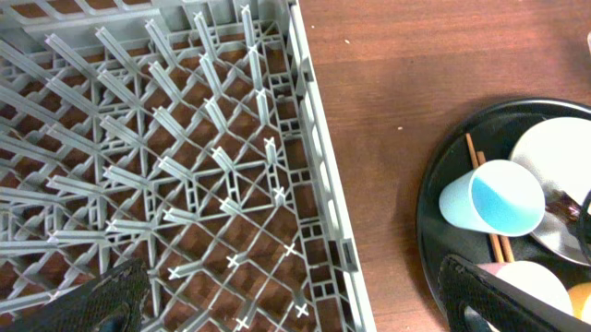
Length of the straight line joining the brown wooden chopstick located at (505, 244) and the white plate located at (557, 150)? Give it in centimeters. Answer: around 16 centimeters
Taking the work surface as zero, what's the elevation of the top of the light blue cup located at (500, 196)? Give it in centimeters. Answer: around 9 centimeters
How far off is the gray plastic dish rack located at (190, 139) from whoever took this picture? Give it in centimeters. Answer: around 39 centimeters
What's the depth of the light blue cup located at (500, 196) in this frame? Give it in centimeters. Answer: around 33 centimeters
